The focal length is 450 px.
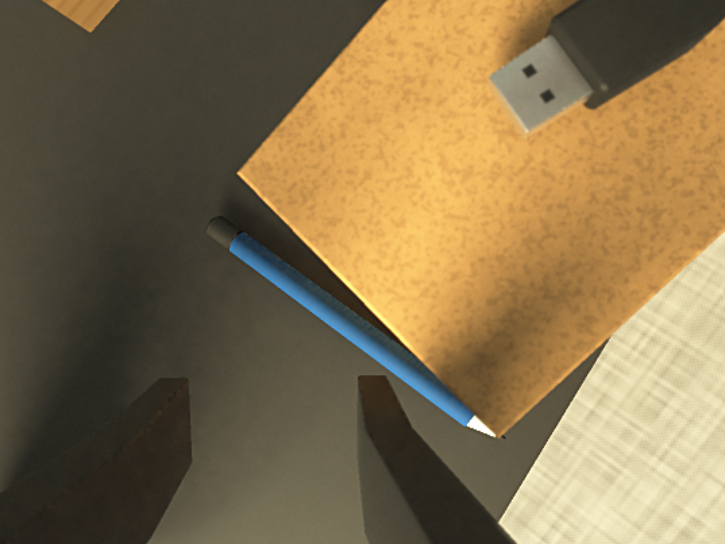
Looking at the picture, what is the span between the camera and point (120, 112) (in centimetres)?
20.5

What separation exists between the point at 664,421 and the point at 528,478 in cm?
5.0

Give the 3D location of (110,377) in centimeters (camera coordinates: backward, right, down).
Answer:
(-20.4, -11.6, 4.8)

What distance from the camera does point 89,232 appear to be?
0.21 metres

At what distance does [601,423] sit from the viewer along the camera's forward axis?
16.3 cm

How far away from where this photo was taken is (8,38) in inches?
8.65

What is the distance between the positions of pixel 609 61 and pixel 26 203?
0.825ft

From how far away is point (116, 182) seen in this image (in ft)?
0.67

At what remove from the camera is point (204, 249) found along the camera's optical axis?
19.4 cm

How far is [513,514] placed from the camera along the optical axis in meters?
0.17

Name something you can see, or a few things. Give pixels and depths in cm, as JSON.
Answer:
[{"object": "plug", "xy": [617, 35], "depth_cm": 7.0}, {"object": "box", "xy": [505, 208], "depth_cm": 8.2}, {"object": "pen", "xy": [343, 320], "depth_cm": 17.1}]

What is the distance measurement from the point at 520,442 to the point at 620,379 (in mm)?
41

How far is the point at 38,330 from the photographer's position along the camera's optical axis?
0.21 metres

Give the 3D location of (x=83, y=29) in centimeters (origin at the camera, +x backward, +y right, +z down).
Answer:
(-21.0, -13.7, -11.9)

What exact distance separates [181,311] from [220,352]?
0.03 m
